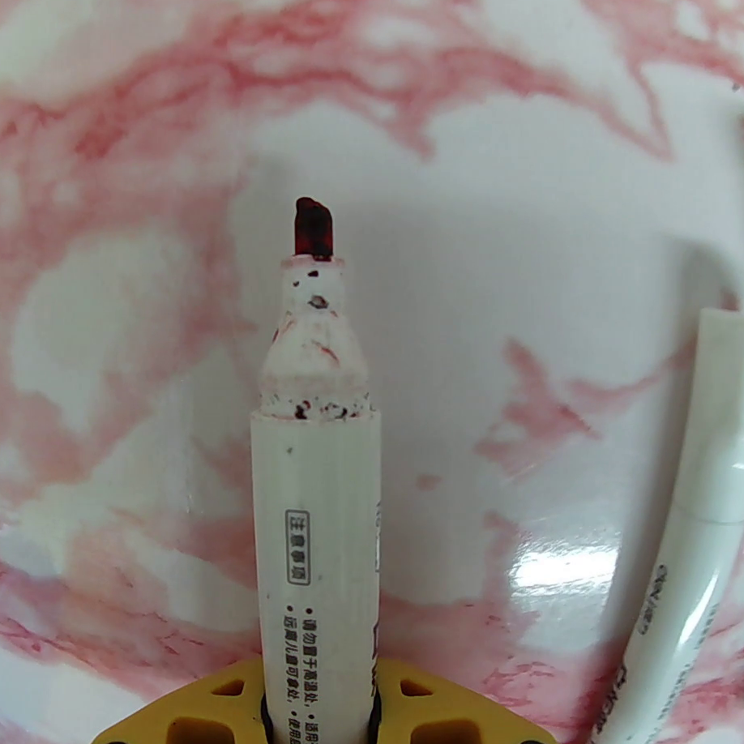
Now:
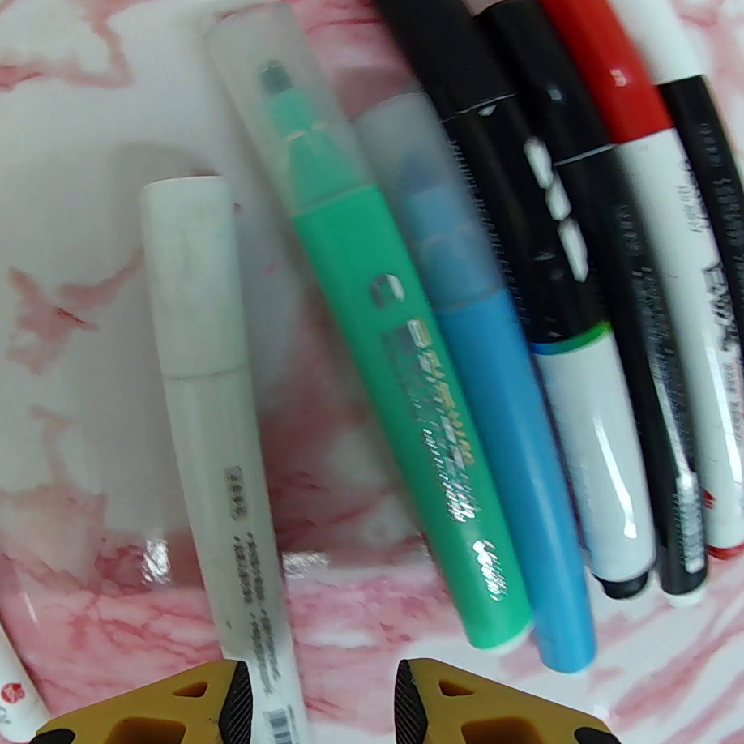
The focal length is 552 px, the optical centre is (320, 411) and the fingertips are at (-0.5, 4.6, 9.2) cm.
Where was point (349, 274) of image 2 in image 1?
out of view
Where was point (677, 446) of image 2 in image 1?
out of view
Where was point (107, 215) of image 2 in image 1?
[641, 311]
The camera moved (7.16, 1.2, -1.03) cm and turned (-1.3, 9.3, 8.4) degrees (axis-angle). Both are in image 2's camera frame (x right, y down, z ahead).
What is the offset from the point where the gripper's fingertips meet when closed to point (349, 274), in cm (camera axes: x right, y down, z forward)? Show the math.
Match in image 1: out of view, so can't triangulate
Depth ≈ 8.2 cm
Right of the camera = (x - centre x) * depth / focal length = (349 - 320) * 8.2 / 552 = 0.4 cm
Down from the camera = (y - centre y) * depth / focal length = (274 - 411) * 8.2 / 552 = -2.0 cm
From the fingertips = (right, down, depth) - fingertips = (0.4, -2.0, 8.2) - (-0.5, 4.6, 9.2) = (0.9, -6.6, -1.0) cm
Would closing now pinch that exact spot? no
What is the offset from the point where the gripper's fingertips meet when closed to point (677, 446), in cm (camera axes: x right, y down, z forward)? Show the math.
Match in image 1: out of view, so can't triangulate
Depth ≈ 9.4 cm
Right of the camera ≈ 7.4 cm
Down from the camera ≈ 0.7 cm
From the fingertips = (right, down, depth) - fingertips = (7.4, 0.7, 9.4) - (-0.5, 4.6, 9.2) = (7.9, -3.9, 0.2) cm
Would closing now pinch that exact spot? no
